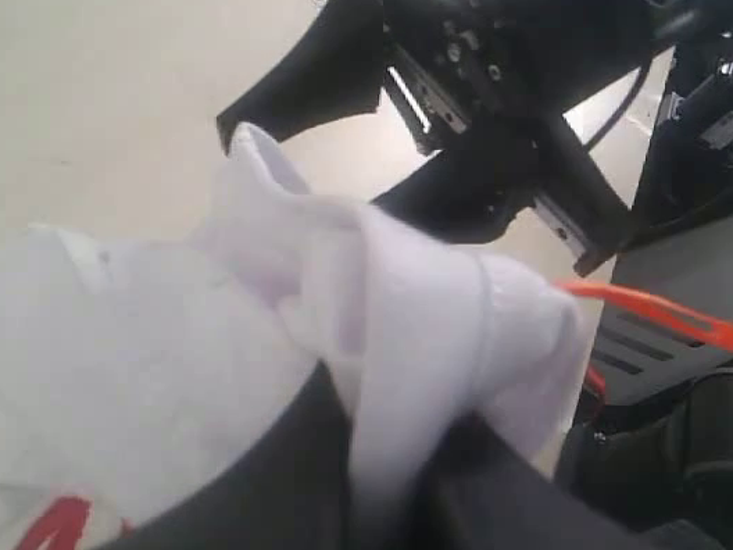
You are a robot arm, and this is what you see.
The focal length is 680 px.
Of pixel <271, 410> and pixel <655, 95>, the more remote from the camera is pixel <655, 95>.
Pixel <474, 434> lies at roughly 0.087 m from the camera.
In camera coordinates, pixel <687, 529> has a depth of 0.494 m.
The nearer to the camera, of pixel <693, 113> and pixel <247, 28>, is pixel <247, 28>.
